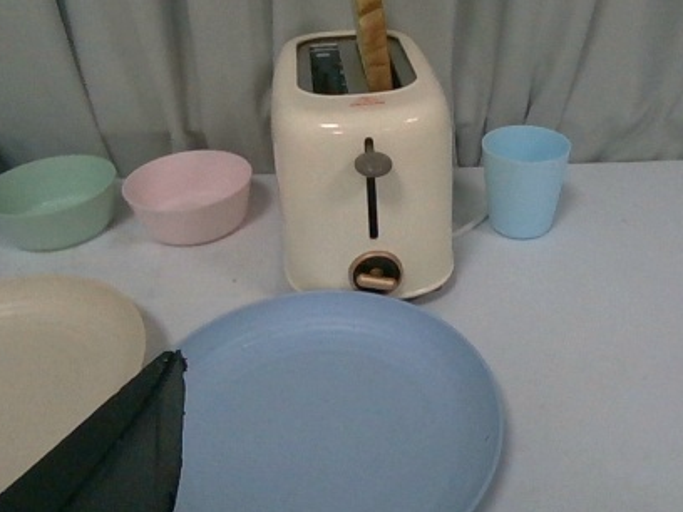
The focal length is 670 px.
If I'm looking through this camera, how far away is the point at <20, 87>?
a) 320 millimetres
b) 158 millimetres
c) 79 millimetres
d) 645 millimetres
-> d
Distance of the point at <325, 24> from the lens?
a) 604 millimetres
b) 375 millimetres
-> a
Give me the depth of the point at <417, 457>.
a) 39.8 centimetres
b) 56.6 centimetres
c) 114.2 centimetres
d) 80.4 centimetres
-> a
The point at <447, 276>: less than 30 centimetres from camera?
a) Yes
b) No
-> b
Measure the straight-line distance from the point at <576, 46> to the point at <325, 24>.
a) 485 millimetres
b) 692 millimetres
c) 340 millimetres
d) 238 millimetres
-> d
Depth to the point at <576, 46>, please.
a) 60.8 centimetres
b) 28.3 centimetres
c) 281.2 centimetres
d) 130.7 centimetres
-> a
